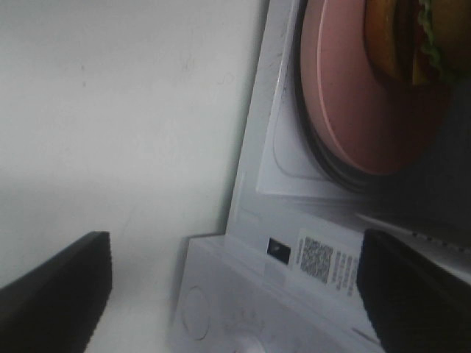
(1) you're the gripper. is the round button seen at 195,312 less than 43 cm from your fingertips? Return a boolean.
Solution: true
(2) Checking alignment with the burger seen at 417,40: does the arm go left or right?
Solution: right
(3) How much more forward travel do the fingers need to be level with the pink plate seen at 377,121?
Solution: about 22.4 cm
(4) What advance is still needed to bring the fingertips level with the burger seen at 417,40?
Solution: about 19.2 cm
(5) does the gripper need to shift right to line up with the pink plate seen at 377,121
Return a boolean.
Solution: true
